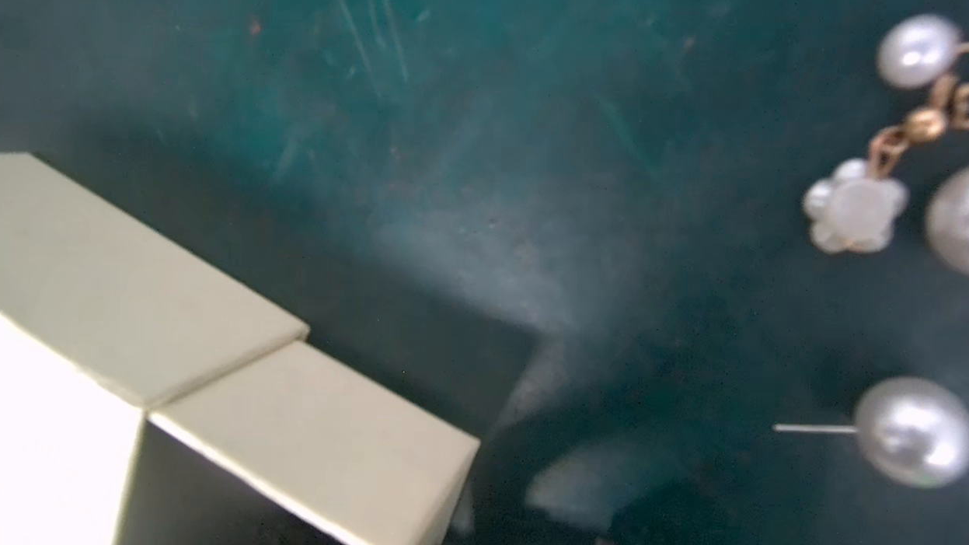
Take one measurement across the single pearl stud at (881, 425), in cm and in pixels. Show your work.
Real size ~ 1.2 cm
Endpoints: (867, 459), (902, 377)
Size in the image = sqrt((902 - 867)**2 + (459 - 377)**2) = 89 px
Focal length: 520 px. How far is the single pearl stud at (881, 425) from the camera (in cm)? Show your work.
Depth = focal length * real size / size in the image = 520 * 1.2 / 89 = 7.0 cm
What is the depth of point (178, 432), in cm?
7.5
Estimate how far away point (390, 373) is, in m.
0.104
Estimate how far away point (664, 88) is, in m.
0.080
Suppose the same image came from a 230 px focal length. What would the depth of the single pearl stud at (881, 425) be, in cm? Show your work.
Depth = focal length * real size / size in the image = 230 * 1.2 / 89 = 3.1 cm
